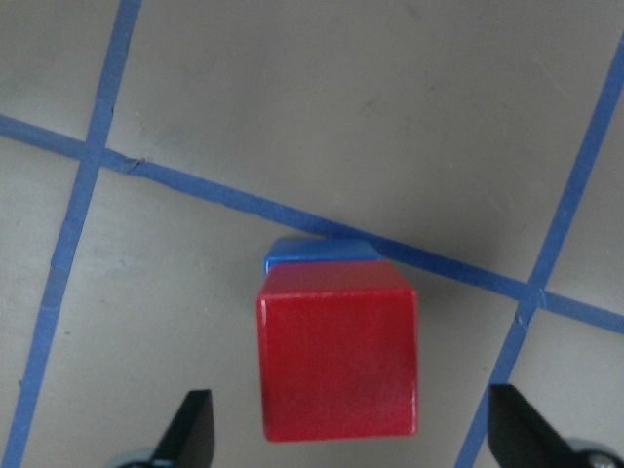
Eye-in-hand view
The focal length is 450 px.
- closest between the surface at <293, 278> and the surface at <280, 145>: surface at <293, 278>
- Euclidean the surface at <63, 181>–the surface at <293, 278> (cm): 14.4
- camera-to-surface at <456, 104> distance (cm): 22.6
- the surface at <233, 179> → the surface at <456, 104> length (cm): 11.8
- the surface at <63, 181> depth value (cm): 22.8
